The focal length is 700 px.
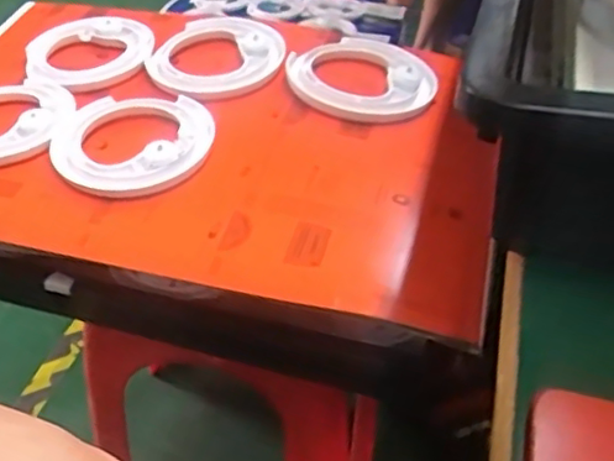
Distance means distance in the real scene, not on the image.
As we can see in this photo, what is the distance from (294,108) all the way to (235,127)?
0.057 meters

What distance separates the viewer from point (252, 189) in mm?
546

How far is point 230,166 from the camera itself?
1.861ft

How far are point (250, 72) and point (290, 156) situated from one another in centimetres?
13.1

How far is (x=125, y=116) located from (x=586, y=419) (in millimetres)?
492

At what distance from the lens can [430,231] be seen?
51.8 centimetres

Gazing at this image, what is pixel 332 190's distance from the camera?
53.4cm

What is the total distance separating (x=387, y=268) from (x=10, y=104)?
390 millimetres

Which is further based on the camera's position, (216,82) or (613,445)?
(216,82)

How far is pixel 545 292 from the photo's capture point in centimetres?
30.6

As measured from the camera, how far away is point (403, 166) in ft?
1.844

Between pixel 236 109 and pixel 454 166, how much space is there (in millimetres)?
197

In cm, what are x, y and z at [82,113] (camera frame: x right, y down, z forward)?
(-19.9, -10.4, 60.1)

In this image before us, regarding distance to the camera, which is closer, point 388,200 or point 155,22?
point 388,200

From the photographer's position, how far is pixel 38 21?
0.785 metres

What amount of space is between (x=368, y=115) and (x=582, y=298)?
1.078 ft

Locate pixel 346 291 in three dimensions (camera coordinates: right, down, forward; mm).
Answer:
(25, 39, 460)

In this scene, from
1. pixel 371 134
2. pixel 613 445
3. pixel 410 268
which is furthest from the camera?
pixel 371 134

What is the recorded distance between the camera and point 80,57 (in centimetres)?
72.2

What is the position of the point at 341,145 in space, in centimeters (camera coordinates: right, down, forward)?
(2.7, -7.0, 57.5)

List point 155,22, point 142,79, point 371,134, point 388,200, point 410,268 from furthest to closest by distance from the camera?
point 155,22 > point 142,79 > point 371,134 > point 388,200 > point 410,268

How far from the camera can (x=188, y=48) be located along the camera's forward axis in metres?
0.705

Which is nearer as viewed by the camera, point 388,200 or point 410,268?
point 410,268
